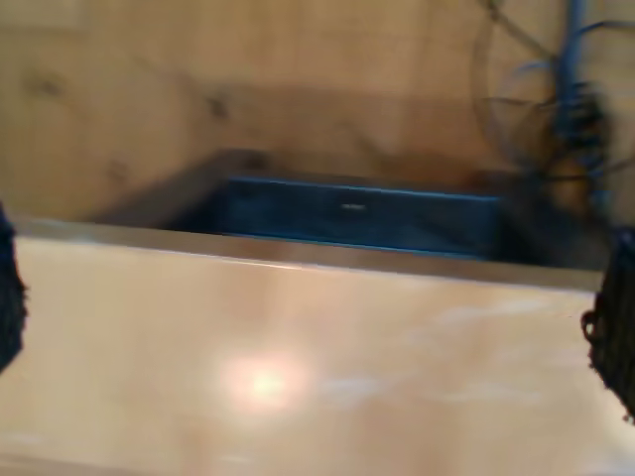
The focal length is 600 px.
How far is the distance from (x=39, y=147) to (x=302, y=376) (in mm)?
780

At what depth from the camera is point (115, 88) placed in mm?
927

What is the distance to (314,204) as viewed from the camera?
0.806m

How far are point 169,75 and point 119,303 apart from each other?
0.653 metres

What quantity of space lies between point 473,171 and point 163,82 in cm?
49.4

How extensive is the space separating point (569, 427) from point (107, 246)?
28.1 centimetres

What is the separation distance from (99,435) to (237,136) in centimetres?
63.5

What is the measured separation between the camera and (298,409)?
0.353 metres

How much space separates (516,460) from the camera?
361 mm

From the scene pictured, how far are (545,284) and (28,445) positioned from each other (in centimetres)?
32.1

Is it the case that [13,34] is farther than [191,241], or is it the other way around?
[13,34]

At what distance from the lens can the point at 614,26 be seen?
0.883 metres

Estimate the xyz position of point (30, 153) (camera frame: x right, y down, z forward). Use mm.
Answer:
(-464, -130, 959)

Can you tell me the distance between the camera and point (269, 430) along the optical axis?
1.172 feet

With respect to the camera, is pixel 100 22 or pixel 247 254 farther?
pixel 100 22

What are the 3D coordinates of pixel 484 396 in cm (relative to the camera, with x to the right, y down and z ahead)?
(9.1, 9.2, 34.7)

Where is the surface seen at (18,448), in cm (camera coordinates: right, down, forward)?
(-18.6, 13.0, 37.0)

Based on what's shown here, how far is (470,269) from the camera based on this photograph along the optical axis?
35.2 centimetres

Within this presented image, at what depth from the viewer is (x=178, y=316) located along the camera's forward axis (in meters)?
0.340

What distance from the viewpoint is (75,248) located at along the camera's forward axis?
33.2 centimetres
